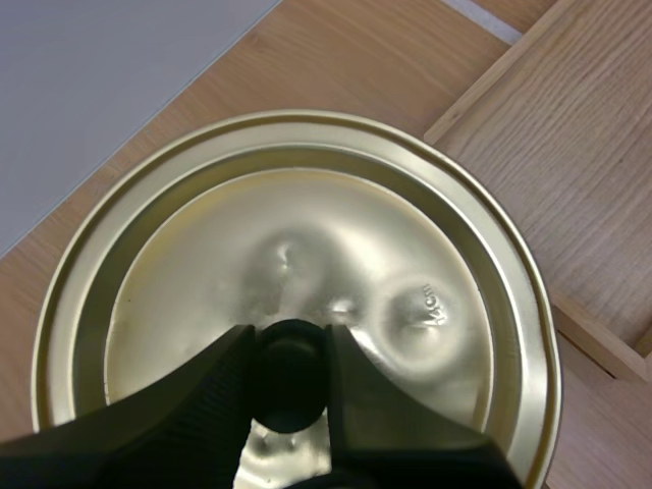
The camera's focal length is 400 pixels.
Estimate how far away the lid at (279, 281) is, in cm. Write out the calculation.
Actual size ≈ 16.5 cm
Edge pixels: (64, 256), (550, 313)
Size in pixels = √((550 − 64)² + (313 − 256)²) = 489 px
Depth = focal length × actual size / size in pixels = 400 × 16.5 / 489 = 13.5 cm
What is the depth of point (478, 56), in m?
0.25
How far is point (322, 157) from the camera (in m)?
0.14
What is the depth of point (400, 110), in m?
0.25
